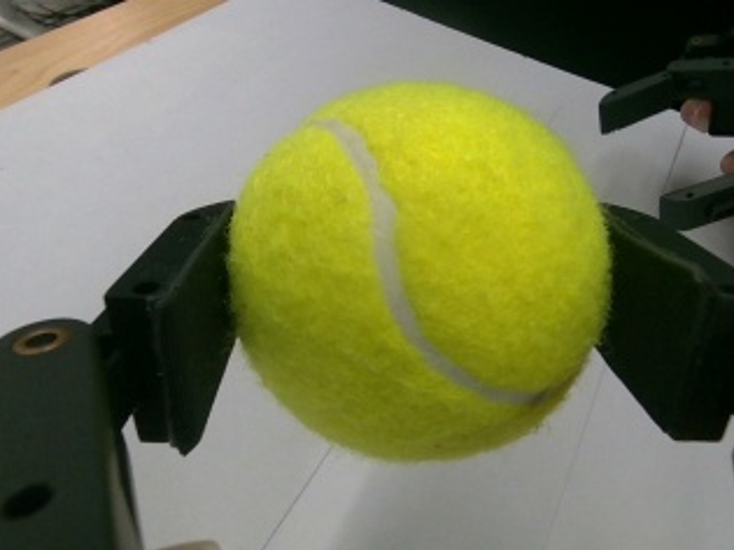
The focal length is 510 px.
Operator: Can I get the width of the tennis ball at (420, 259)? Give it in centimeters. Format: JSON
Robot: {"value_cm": 5.4}
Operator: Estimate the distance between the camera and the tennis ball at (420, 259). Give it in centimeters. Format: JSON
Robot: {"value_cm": 5.9}
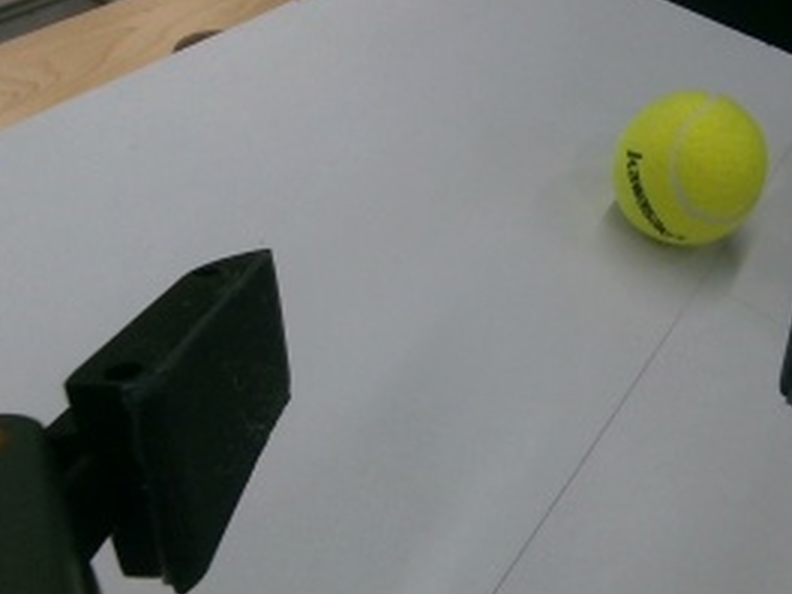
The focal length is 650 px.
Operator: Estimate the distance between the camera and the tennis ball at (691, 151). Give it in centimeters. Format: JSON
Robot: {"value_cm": 26.4}
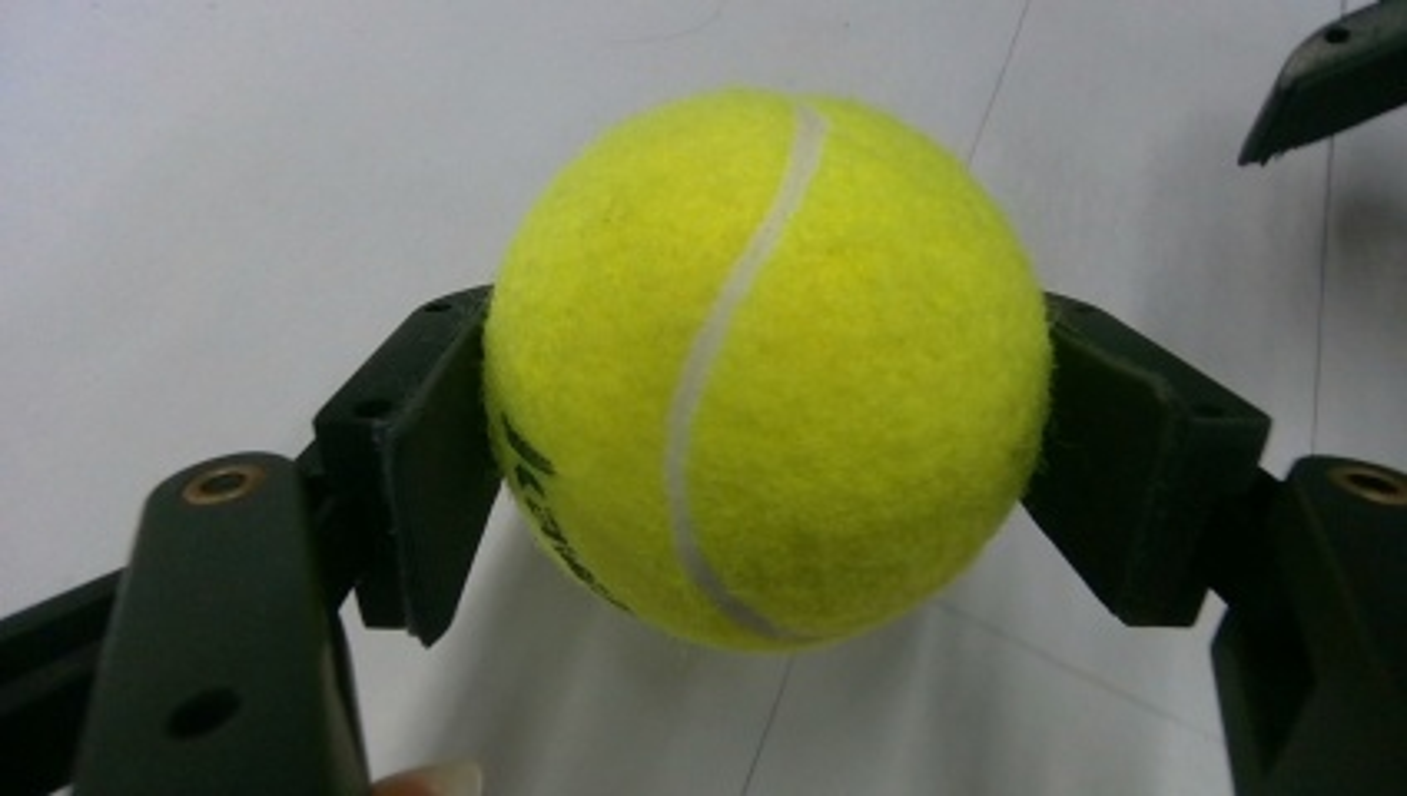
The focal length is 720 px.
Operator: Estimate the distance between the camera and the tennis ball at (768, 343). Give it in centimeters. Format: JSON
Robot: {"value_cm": 5.6}
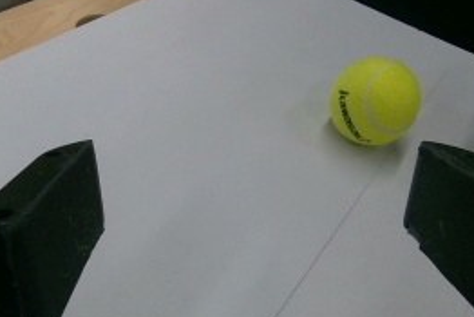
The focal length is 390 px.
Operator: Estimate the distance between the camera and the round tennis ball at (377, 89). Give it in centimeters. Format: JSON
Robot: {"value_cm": 27.7}
